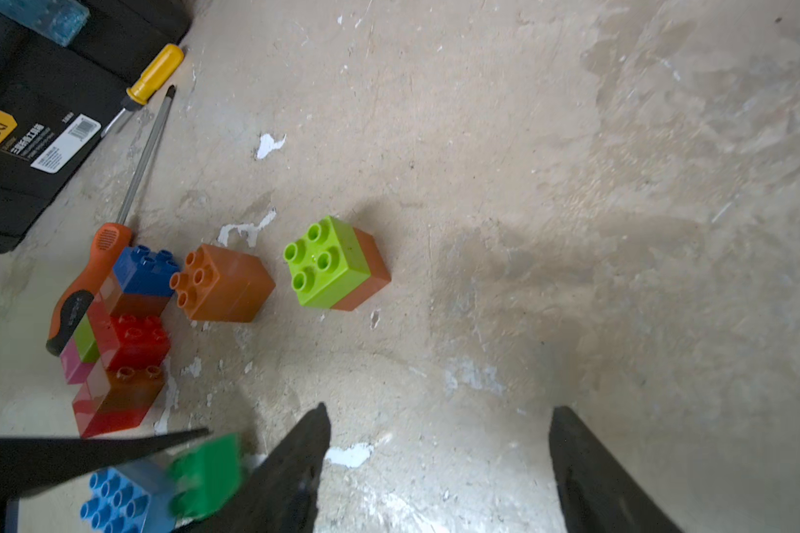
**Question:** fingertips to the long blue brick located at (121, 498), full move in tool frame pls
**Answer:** Left by 7.6in, down by 5.3in, forward by 1.9in

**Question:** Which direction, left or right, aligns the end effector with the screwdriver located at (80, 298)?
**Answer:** Left

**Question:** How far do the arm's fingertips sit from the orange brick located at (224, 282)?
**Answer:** About 6.3in

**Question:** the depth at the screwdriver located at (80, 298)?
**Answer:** About 10.7in

